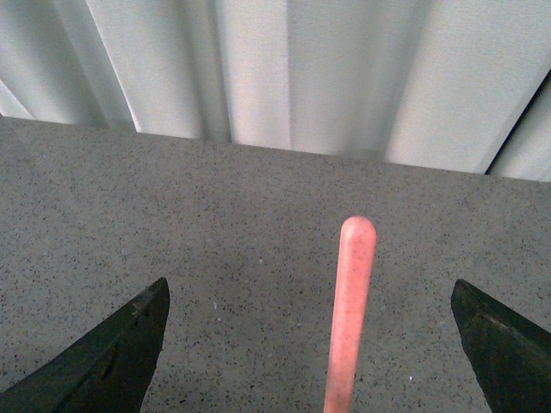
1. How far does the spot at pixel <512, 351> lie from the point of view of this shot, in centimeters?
7.6 centimeters
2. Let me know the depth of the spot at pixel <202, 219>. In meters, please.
0.337 meters
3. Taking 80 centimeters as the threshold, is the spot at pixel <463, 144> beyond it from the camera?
Nope
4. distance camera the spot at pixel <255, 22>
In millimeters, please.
294 millimeters
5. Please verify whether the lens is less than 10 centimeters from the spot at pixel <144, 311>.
Yep
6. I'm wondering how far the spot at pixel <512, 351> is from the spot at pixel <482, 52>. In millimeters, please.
294 millimeters
